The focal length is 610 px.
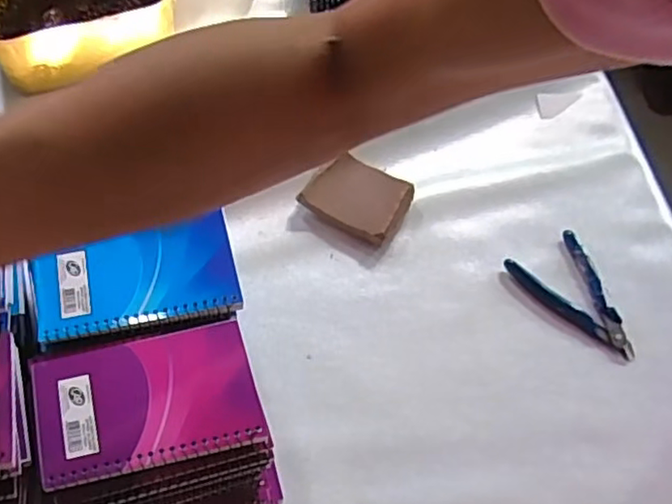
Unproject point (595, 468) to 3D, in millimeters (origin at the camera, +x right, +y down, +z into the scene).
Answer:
(192, 164, 472)

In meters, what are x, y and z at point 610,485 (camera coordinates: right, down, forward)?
(0.199, 0.175, 0.464)

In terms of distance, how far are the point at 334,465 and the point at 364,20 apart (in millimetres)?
315

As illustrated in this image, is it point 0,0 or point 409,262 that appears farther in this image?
point 0,0

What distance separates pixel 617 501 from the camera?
1.502 ft

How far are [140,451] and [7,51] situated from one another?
0.463 m

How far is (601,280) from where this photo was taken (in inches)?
22.57

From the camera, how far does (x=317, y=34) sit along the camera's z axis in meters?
0.274

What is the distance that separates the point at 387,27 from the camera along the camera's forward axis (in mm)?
258

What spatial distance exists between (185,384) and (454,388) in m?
0.239

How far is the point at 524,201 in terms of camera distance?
2.037 feet

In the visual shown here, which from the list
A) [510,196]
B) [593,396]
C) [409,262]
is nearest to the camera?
[593,396]

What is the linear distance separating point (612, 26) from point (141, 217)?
0.579ft

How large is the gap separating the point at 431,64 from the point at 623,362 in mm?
370

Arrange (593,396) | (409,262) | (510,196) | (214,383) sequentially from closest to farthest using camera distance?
(214,383)
(593,396)
(409,262)
(510,196)

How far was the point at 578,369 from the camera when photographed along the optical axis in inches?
20.51

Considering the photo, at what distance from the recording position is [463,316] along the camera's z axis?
0.542 m

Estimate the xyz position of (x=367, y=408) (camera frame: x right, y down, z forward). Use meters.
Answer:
(0.024, 0.127, 0.485)

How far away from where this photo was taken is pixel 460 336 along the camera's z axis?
1.743 ft

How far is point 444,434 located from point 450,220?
20.7 centimetres

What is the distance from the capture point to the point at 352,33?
0.877 ft

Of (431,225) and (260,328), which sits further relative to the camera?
(431,225)

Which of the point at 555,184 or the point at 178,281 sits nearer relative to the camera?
the point at 178,281
